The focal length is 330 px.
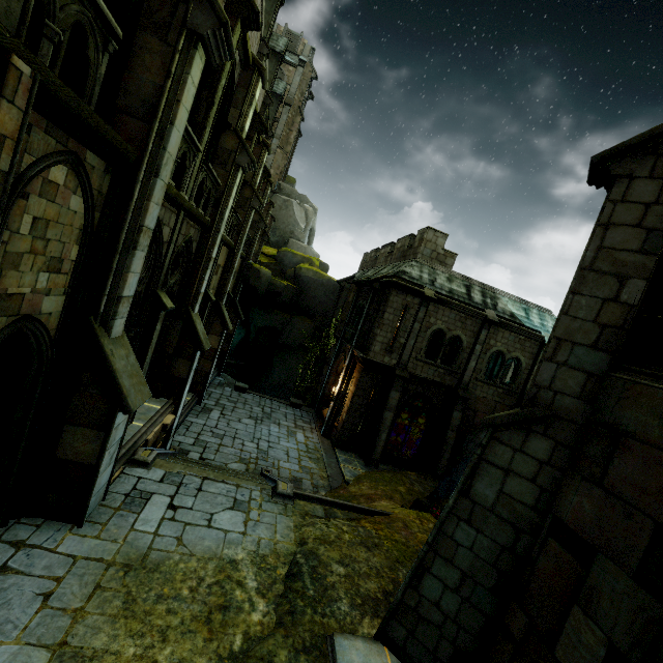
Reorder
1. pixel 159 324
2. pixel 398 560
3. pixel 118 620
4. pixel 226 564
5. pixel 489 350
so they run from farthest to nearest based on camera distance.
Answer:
pixel 489 350, pixel 159 324, pixel 398 560, pixel 226 564, pixel 118 620

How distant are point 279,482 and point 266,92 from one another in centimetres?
3016

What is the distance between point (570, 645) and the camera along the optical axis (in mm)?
3902

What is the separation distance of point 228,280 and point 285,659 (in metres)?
15.5

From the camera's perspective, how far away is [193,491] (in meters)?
8.16

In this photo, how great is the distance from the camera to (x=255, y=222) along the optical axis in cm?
2302

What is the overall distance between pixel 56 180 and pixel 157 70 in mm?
2677

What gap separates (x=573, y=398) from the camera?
15.3 ft

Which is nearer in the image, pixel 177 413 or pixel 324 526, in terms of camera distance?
pixel 324 526

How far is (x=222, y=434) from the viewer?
15805 millimetres

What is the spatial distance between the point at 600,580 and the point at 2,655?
7.27 meters

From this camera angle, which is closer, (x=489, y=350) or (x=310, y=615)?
(x=310, y=615)

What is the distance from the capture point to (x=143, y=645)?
15.5 feet

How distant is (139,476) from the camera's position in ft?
26.4

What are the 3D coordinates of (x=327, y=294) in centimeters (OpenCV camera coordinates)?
(-32, -329, 2962)

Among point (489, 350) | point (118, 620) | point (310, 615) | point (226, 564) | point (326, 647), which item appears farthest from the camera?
point (489, 350)

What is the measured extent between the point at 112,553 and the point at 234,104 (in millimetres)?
12683

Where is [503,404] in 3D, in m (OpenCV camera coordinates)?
(9.85, 4.17, 18.94)

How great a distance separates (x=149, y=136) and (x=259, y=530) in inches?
324

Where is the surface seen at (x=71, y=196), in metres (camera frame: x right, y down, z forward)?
(-3.69, -1.92, 4.71)

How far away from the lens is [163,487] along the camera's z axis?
7.95 meters

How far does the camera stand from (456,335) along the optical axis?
1789 centimetres

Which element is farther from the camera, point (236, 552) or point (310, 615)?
point (236, 552)
